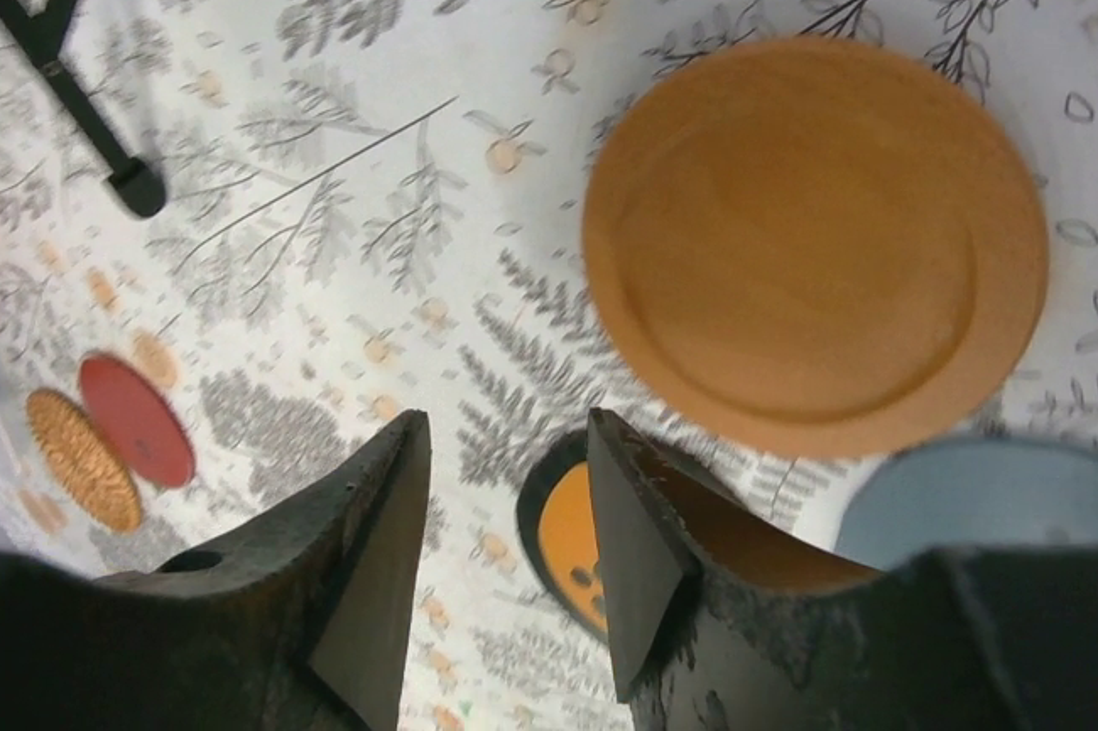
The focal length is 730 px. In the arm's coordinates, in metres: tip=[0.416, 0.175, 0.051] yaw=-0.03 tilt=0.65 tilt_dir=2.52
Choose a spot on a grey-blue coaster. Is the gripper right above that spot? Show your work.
Grey-blue coaster: at (970, 490)
Where the gripper would land: (604, 330)
Offset right in the picture ≈ 0.086 m
Offset up in the picture ≈ -0.015 m
Picture right, in the arm's axes = (cos(yaw), sin(yaw)) = (cos(-0.03), sin(-0.03)) = (1.000, -0.030)
Picture up, in the arm's axes = (-sin(yaw), cos(yaw)) = (0.030, 1.000)
Move = offset right · picture right + offset up · picture up = 0.086 · (1.000, -0.030) + (-0.015) · (0.030, 1.000) = (0.086, -0.018) m
Target = tip + move = (0.416, 0.175) + (0.086, -0.018) = (0.502, 0.157) m
Distance to move = √(0.086² + (-0.018)²) = 0.088 m
Lined up (within 0.02 m)? 0.088 ≥ 0.02, so no
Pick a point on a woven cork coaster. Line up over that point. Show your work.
Woven cork coaster: at (85, 465)
Where the gripper would land: (604, 330)
Offset right in the picture ≈ -0.321 m
Offset up in the picture ≈ -0.185 m
Picture right, in the arm's axes = (cos(yaw), sin(yaw)) = (cos(-0.03), sin(-0.03)) = (1.000, -0.030)
Picture up, in the arm's axes = (-sin(yaw), cos(yaw)) = (0.030, 1.000)
Move = offset right · picture right + offset up · picture up = -0.321 · (1.000, -0.030) + (-0.185) · (0.030, 1.000) = (-0.327, -0.175) m
Target = tip + move = (0.416, 0.175) + (-0.327, -0.175) = (0.089, 0.000) m
Distance to move = √((-0.327)² + (-0.175)²) = 0.371 m
Lined up already (within 0.02 m)? 0.371 ≥ 0.02, so no
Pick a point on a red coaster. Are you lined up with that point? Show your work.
Red coaster: at (134, 419)
Where the gripper would land: (604, 330)
Offset right in the picture ≈ -0.251 m
Offset up in the picture ≈ -0.127 m
Picture right, in the arm's axes = (cos(yaw), sin(yaw)) = (cos(-0.03), sin(-0.03)) = (1.000, -0.030)
Picture up, in the arm's axes = (-sin(yaw), cos(yaw)) = (0.030, 1.000)
Move = offset right · picture right + offset up · picture up = -0.251 · (1.000, -0.030) + (-0.127) · (0.030, 1.000) = (-0.255, -0.119) m
Target = tip + move = (0.416, 0.175) + (-0.255, -0.119) = (0.161, 0.056) m
Distance to move = √((-0.255)² + (-0.119)²) = 0.281 m
Lined up (within 0.02 m)? 0.281 ≥ 0.02, so no
